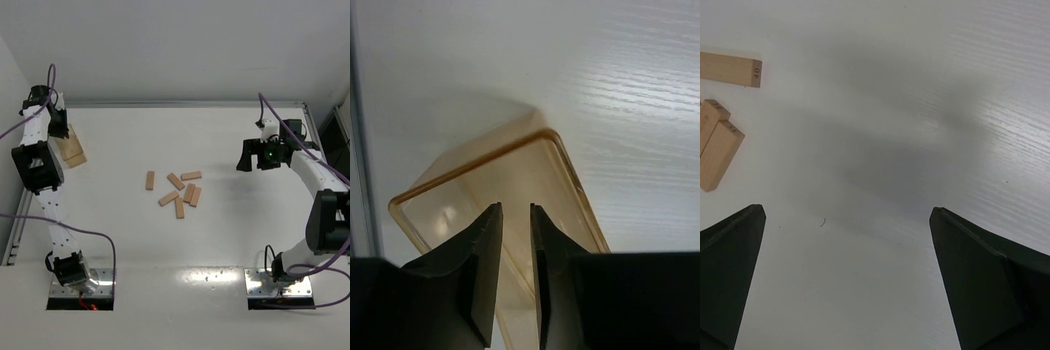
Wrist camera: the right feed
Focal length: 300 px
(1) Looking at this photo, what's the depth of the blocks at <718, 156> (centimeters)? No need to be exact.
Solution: 30
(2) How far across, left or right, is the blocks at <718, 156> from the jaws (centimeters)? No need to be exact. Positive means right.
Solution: -13
